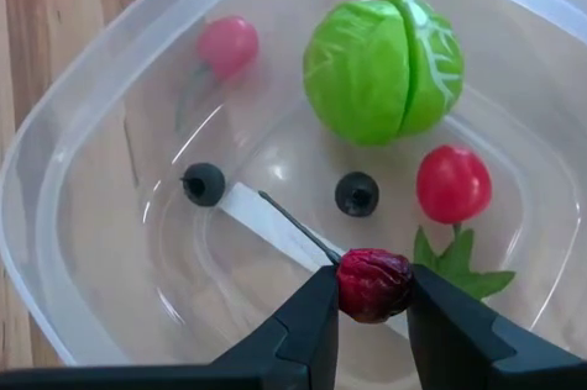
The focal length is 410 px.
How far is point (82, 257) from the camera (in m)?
0.15
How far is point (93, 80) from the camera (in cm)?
17.6
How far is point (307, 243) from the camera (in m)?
0.15
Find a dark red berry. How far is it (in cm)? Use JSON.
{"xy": [373, 270], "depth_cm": 9.7}
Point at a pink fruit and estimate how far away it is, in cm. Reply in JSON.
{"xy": [228, 45], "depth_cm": 17.7}
